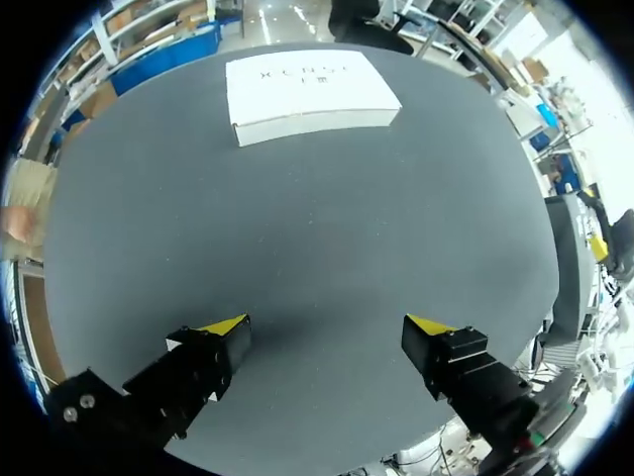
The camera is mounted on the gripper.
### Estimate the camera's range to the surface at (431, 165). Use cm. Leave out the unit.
25.4

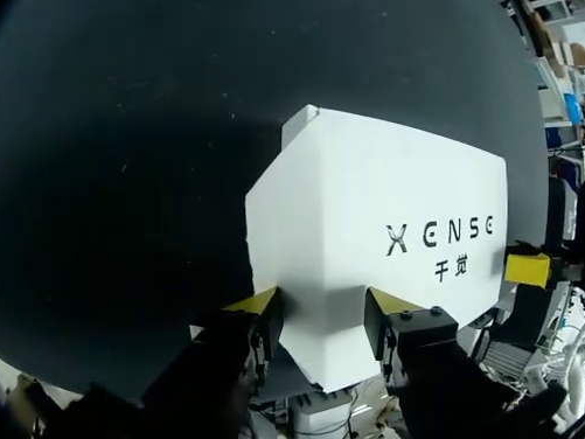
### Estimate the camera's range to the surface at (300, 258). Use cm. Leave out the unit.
11.2

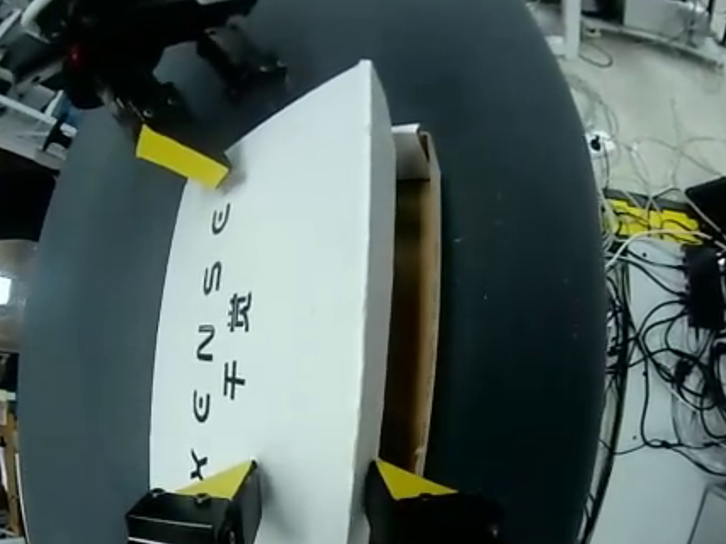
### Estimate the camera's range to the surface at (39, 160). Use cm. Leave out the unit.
191.0

